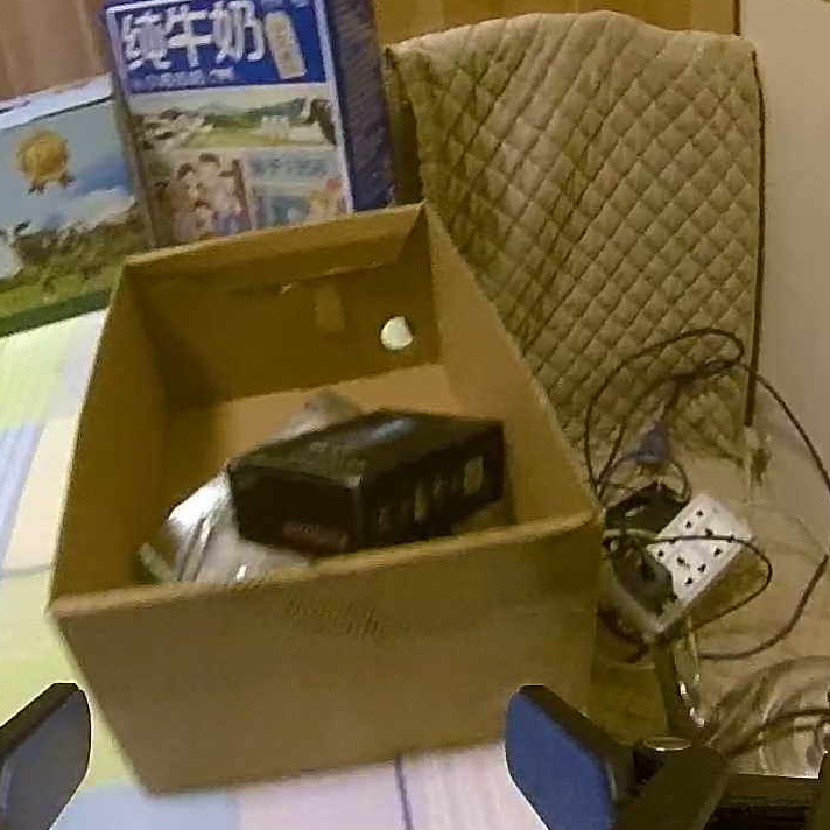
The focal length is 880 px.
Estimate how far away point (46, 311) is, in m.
0.806
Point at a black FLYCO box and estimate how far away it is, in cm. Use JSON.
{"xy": [381, 477], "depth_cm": 38.8}
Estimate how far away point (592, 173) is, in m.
0.833
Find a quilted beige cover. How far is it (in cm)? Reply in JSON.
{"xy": [589, 155], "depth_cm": 82.4}
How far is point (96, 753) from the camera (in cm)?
42.6
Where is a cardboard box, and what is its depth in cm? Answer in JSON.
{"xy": [374, 655], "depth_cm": 34.7}
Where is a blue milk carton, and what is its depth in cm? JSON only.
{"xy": [252, 88], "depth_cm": 69.6}
